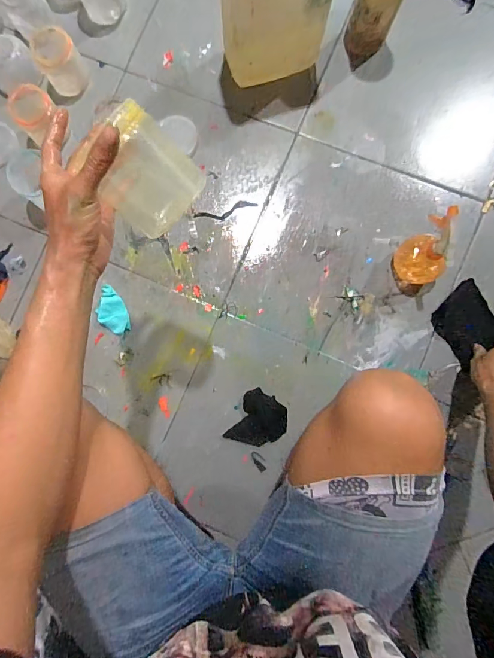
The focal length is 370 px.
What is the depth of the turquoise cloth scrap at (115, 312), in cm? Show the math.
Opposite edges: (102, 284), (127, 332)
Real size: about 11.3 cm
Size in pixels = sqrt((127 - 102)^2 + (332 - 284)^2) = 54 px
Distance from the camera = focal length * real size / size in pixels = 370 * 11.3 / 54 = 77.4 cm
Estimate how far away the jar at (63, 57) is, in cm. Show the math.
Opposite edges: (40, 28), (78, 96)
Real size: about 16.4 cm
Size in pixels = sqrt((78 - 40)^2 + (96 - 28)^2) = 78 px
Distance from the camera = focal length * real size / size in pixels = 370 * 16.4 / 78 = 77.8 cm
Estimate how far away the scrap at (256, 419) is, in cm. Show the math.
Opposite edges: (259, 387), (232, 440)
Real size: about 11.9 cm
Size in pixels = sqrt((259 - 232)^2 + (440 - 387)^2) = 59 px
Distance from the camera = focal length * real size / size in pixels = 370 * 11.9 / 59 = 74.6 cm
